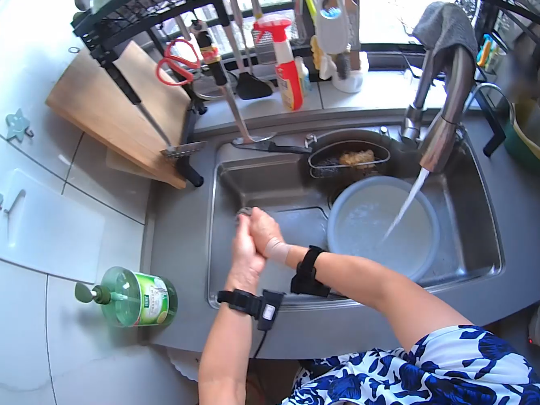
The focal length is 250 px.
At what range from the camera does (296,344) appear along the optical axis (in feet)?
1.590

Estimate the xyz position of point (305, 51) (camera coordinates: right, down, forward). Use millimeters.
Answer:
(86, -373, 530)

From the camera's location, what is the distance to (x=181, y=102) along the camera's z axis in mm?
621

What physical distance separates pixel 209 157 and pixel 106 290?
44.4cm

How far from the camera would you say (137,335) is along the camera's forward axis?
50.1cm

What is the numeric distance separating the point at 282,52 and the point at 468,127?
0.563m

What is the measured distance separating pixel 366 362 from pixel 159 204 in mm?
615

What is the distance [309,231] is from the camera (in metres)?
0.777

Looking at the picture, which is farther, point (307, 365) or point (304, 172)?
point (304, 172)

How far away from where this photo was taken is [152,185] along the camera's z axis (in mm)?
655

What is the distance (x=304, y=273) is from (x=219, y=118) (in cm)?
52.4

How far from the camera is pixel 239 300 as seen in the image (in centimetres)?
39.1

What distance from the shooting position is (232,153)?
27.89 inches

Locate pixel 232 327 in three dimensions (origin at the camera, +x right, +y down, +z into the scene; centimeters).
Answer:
(-6.2, 20.1, 36.3)

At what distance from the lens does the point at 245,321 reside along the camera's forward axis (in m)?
0.381

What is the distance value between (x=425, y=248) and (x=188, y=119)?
0.725m

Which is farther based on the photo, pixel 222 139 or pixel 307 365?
pixel 222 139

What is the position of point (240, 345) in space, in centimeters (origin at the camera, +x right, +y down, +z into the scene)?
(-4.9, 23.1, 35.3)

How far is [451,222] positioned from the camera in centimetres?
66.2

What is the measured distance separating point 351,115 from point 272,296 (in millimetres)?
500
